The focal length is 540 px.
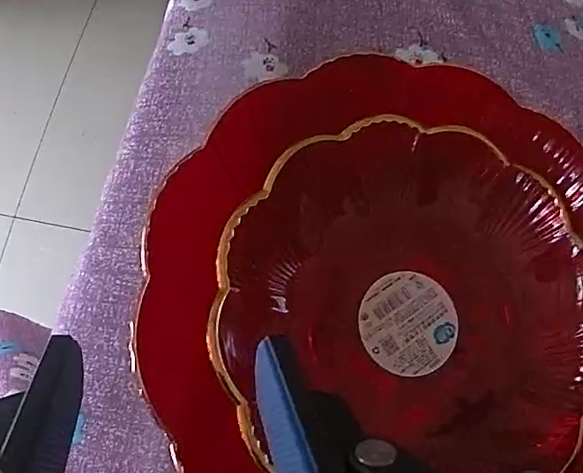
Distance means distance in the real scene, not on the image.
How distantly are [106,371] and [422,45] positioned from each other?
22.8 centimetres

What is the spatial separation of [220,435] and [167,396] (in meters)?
0.021

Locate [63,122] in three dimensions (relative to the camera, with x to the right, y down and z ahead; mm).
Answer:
(-491, -248, 1084)

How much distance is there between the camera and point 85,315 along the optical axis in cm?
20.7

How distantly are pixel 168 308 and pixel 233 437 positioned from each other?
4.6 centimetres

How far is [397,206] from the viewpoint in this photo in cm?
23.0

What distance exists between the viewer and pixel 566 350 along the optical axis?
0.207 m

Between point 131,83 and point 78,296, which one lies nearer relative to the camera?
point 78,296

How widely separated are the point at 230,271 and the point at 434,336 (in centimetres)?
9.0

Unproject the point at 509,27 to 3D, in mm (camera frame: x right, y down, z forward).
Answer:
(138, -122, 295)

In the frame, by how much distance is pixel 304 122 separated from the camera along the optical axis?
8.32 inches

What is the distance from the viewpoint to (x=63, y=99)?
3.622ft

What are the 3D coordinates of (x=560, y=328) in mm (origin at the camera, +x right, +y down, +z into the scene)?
(118, 40, 212)

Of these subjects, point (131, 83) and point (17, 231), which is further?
point (131, 83)

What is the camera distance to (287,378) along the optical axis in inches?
4.12

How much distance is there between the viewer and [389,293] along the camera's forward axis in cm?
22.1

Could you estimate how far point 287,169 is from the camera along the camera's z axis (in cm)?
20.8

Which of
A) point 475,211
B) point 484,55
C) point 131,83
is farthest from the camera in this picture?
point 131,83

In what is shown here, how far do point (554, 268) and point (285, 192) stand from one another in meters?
0.125

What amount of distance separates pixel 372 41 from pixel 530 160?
106 millimetres

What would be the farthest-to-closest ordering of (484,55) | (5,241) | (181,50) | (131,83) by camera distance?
(131,83) → (5,241) → (484,55) → (181,50)

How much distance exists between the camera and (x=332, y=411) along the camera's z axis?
0.317 feet
